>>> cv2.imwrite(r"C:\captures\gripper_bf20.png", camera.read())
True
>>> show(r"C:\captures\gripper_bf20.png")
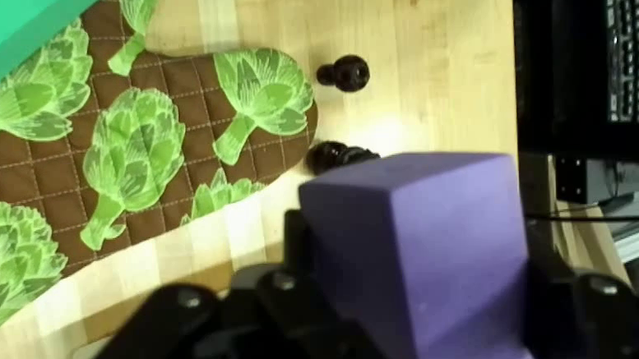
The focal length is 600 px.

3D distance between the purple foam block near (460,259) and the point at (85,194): 27.6 centimetres
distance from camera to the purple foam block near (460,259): 13.6 centimetres
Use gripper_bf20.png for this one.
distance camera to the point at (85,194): 35.3 centimetres
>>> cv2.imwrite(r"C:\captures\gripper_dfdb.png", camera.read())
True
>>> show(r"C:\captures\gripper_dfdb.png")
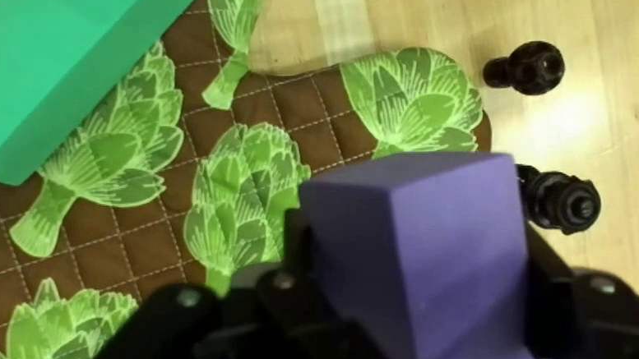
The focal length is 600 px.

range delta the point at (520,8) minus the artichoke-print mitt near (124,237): 6.2 centimetres
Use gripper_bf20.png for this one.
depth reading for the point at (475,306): 13.8 centimetres
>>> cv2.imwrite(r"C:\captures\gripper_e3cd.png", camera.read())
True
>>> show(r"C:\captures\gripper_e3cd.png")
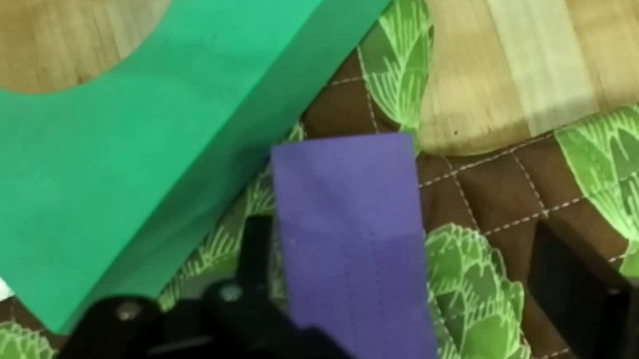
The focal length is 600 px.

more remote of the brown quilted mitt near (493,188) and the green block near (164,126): The brown quilted mitt
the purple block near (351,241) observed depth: 15.7 centimetres
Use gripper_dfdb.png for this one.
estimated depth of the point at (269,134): 27.6 centimetres
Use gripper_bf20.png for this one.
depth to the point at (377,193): 13.1 centimetres
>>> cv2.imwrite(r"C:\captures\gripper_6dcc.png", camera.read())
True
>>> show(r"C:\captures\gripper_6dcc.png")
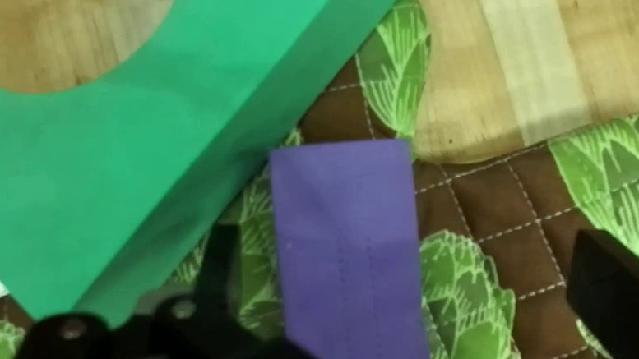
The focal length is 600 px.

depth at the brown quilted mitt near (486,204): 19.8 centimetres
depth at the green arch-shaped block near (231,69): 16.5 centimetres
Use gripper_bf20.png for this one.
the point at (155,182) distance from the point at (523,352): 27.0 centimetres
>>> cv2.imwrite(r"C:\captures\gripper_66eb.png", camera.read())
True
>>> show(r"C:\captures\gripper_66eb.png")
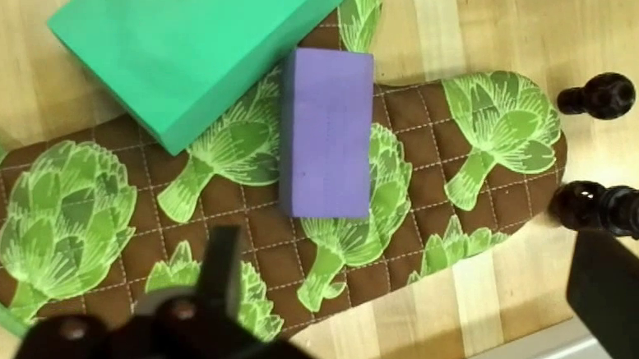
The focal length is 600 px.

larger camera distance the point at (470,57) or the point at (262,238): The point at (470,57)
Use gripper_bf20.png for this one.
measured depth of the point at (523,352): 14.5 centimetres
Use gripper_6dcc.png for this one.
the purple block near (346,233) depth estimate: 15.8 centimetres
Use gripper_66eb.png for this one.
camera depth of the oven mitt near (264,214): 31.1 centimetres
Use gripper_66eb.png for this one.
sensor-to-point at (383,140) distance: 32.1 centimetres
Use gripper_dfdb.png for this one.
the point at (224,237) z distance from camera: 27.7 centimetres
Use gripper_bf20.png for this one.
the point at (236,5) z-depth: 40.7 centimetres
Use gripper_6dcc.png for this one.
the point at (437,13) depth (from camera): 22.3 centimetres
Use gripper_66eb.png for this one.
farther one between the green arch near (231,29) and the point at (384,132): The point at (384,132)
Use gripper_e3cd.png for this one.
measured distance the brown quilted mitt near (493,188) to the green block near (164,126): 10.5 centimetres
